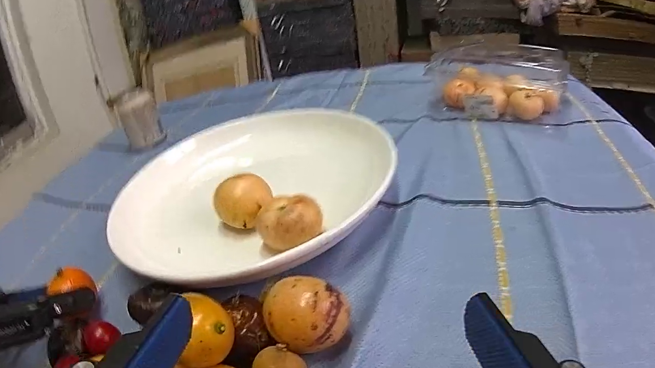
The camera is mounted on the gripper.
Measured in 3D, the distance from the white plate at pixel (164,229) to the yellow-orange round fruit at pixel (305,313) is 7.5 inches.
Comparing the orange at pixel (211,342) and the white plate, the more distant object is the white plate.
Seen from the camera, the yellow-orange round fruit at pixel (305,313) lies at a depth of 6.2 inches.
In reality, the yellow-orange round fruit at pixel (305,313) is 1.7 inches wide.
